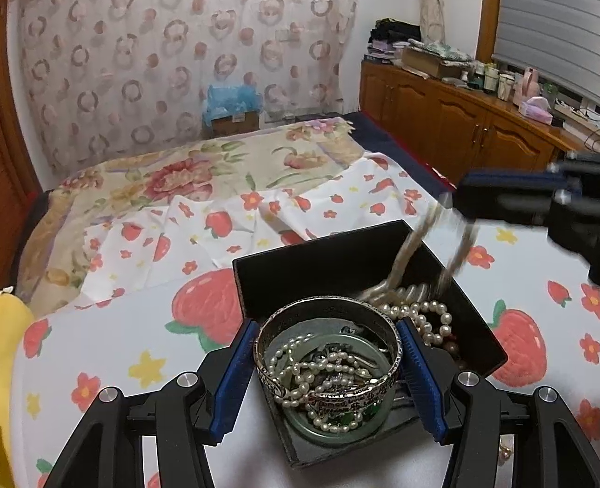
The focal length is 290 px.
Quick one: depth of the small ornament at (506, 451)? 11.4 centimeters
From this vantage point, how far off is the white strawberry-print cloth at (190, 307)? 22.0 centimeters
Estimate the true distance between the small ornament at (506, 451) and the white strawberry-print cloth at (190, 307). 26.4 centimeters
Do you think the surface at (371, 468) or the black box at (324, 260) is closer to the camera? The surface at (371, 468)
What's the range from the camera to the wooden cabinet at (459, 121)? 121.9 centimeters
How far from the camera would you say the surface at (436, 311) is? 16.9 centimeters
